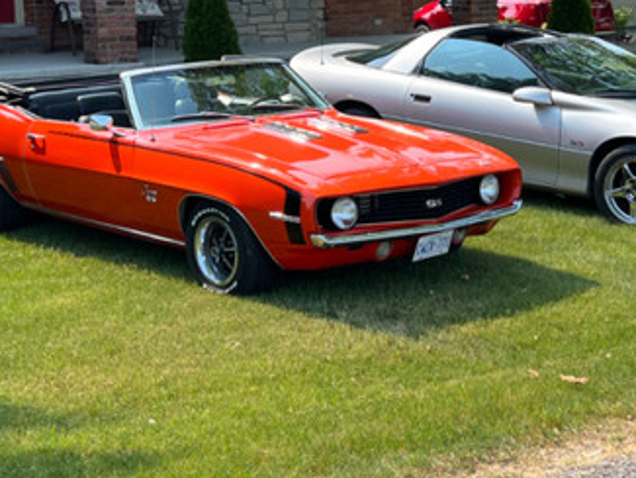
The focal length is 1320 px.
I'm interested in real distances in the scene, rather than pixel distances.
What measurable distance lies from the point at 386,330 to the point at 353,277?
1.04 metres

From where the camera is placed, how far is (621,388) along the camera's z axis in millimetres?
6044

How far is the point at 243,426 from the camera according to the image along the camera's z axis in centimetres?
568

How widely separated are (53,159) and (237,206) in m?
1.88

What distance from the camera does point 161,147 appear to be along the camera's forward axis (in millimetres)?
7861

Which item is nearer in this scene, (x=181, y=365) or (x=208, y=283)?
(x=181, y=365)

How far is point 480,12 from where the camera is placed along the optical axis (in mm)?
17976

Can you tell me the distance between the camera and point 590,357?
21.2 feet

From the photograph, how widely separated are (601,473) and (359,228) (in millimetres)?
2367

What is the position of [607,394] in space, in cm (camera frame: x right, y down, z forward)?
(132, 71, 597)

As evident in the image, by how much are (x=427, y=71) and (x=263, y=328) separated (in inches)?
157

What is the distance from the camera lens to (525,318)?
7073mm

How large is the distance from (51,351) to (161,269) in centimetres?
161

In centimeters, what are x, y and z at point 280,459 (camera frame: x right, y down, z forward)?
(-14, 87, 532)

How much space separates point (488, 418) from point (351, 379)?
0.80 meters

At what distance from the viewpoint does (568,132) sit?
938 cm

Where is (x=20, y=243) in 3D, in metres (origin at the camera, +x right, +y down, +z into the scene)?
(-1.99, 0.03, 9.09)

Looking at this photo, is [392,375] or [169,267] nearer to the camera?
[392,375]

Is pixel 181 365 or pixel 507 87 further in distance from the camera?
pixel 507 87

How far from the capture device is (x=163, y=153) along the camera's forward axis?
7830 mm

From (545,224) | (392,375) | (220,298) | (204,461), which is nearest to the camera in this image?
(204,461)

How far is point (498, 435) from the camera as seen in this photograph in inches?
218

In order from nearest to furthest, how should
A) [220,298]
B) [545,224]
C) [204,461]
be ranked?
[204,461]
[220,298]
[545,224]
